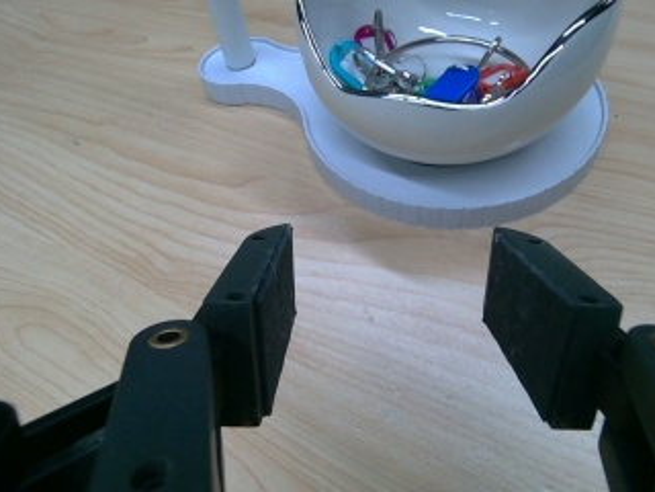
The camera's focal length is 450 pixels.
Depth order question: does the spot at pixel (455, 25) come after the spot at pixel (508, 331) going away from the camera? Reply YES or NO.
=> YES.
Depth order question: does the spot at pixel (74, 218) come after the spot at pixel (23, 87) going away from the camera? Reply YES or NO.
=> NO.
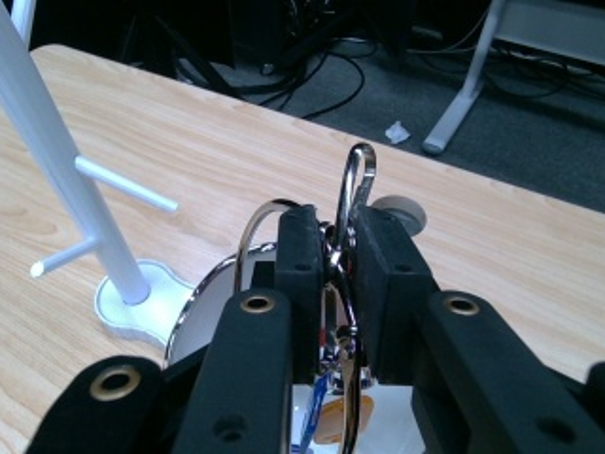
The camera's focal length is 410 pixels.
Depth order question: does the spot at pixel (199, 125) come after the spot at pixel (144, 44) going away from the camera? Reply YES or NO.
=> NO.
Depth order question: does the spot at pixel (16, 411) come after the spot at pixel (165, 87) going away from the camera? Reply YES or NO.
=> NO.
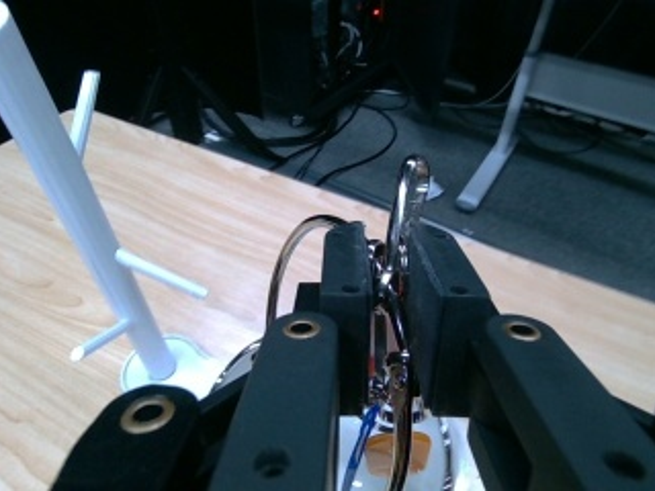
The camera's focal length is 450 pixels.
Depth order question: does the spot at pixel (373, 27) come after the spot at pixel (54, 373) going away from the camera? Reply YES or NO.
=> YES.
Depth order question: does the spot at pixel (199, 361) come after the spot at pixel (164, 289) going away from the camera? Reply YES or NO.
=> NO.
